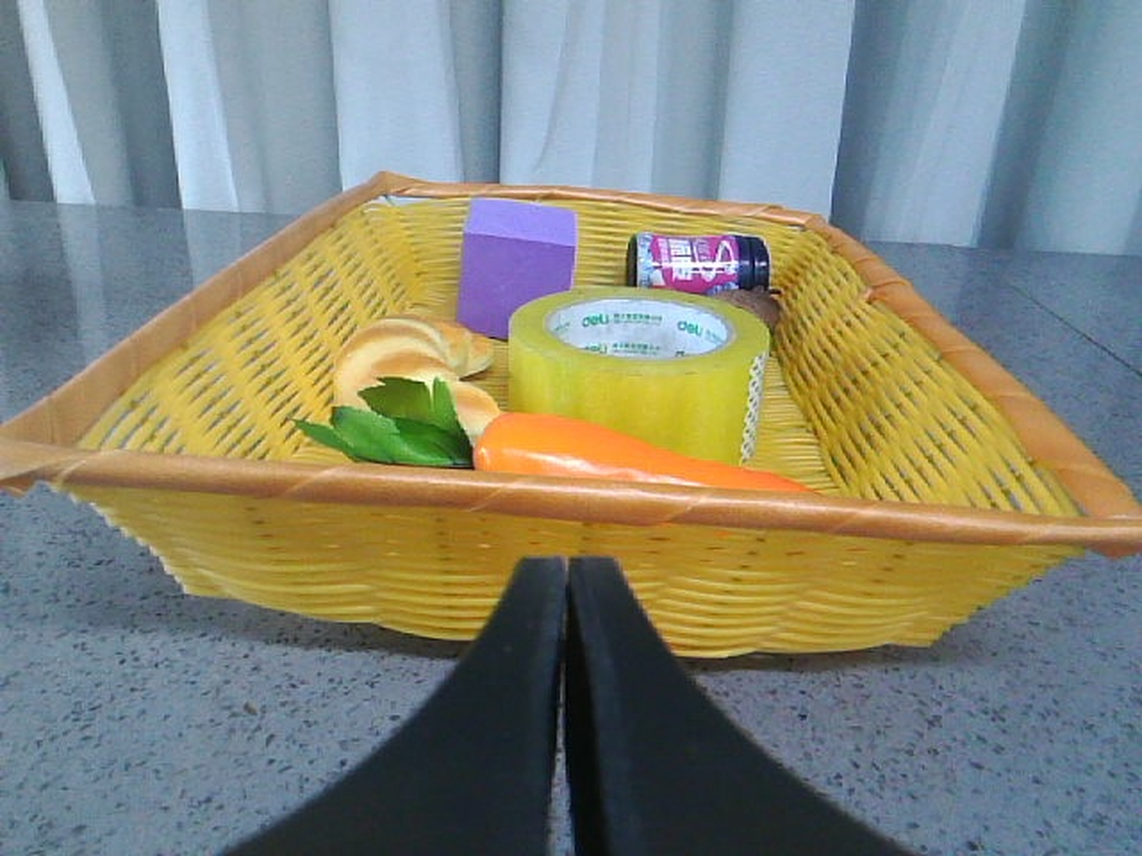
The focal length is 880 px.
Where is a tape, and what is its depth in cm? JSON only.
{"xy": [641, 373], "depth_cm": 31.7}
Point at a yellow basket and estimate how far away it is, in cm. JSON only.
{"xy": [432, 567], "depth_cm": 23.5}
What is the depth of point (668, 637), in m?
0.26
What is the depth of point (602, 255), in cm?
55.3
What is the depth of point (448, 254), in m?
0.54
